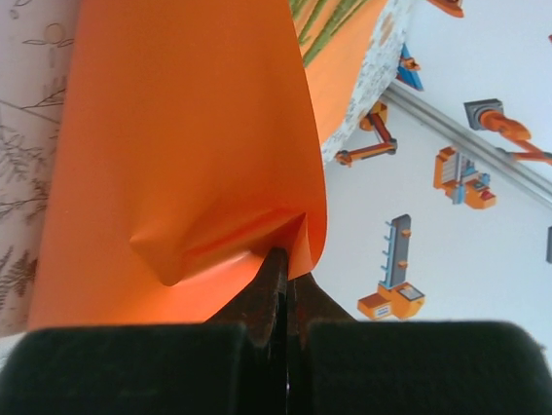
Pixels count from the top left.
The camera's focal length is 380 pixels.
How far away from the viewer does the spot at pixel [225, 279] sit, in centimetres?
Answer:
14.7 centimetres
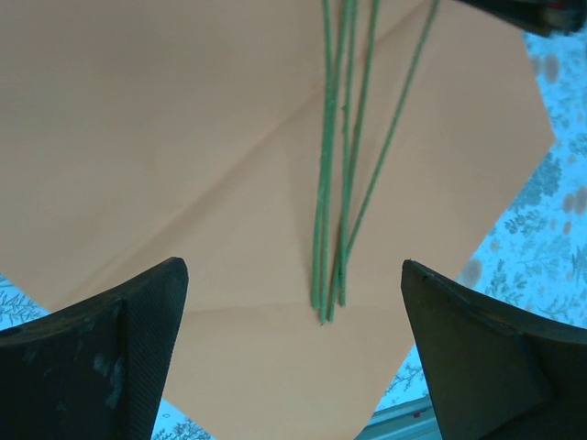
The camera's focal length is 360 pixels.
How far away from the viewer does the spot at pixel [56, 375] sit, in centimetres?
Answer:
6.9 centimetres
